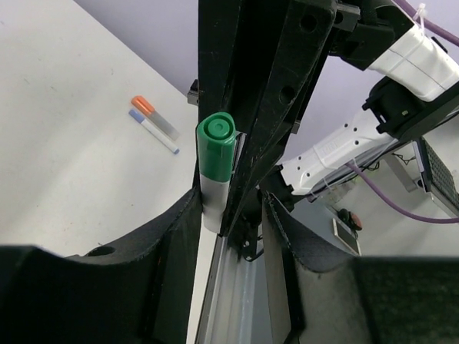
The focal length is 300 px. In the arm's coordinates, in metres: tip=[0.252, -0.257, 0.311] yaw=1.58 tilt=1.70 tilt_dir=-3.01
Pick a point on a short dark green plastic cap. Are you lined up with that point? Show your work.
Short dark green plastic cap: at (216, 132)
Spot straight below the gripper: (228, 200)
Gap right in the picture ≈ -0.036 m
Gap up in the picture ≈ -0.014 m (measured parallel to the ground, though from here the point appears above the landing spot)
Picture right, in the arm's axes = (cos(yaw), sin(yaw)) = (cos(1.58), sin(1.58)) = (-0.009, 1.000)
Picture up, in the arm's axes = (-sin(yaw), cos(yaw)) = (-1.000, -0.009)
Move = gap right × picture right + gap up × picture up = -0.036 × (-0.009, 1.000) + (-0.014) × (-1.000, -0.009) = (0.014, -0.036) m
Target = tip + move = (0.252, -0.257) + (0.014, -0.036) = (0.266, -0.293) m
Length of the move = √(0.014² + (-0.036)²) = 0.039 m
Lined up (within 0.02 m)? 0.039 ≥ 0.02, so no
